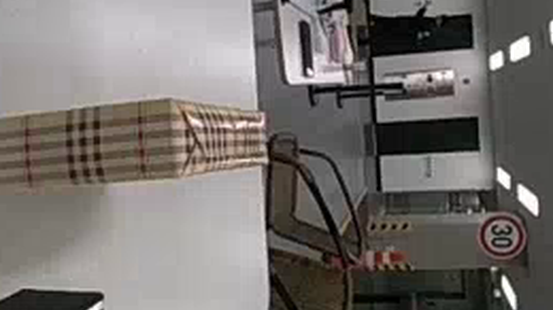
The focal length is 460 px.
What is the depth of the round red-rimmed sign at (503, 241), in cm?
461.0
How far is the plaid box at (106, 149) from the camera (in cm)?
18.0
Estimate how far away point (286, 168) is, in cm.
191.8
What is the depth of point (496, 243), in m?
4.607
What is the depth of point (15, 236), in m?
0.230
